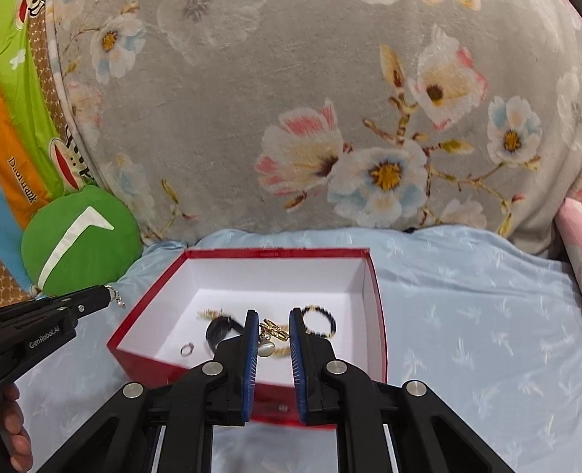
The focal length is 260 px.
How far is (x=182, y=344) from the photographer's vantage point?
14.06 inches

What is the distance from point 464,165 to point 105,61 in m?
0.795

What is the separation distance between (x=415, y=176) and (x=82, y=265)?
2.613 ft

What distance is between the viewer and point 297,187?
531mm

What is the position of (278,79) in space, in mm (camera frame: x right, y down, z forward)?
(-18, -273, 394)

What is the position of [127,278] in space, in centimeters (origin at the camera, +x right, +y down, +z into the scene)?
(-39.8, 9.7, 54.0)

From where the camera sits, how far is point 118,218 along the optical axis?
0.587 m

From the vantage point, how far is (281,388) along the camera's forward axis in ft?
0.663

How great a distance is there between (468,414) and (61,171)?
97.9cm

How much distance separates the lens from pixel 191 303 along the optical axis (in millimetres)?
450

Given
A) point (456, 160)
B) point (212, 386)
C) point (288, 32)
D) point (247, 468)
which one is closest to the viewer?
point (212, 386)

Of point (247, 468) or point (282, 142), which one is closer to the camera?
point (247, 468)

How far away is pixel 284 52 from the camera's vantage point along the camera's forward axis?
0.362 m

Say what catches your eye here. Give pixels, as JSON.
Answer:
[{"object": "small silver ring", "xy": [187, 348]}, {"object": "gold pearl earring", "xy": [272, 331]}]

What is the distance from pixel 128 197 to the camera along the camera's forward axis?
59.3 centimetres

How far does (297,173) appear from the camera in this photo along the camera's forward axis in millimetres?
510

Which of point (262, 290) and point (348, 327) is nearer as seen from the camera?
point (348, 327)

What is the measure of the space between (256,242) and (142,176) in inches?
12.73
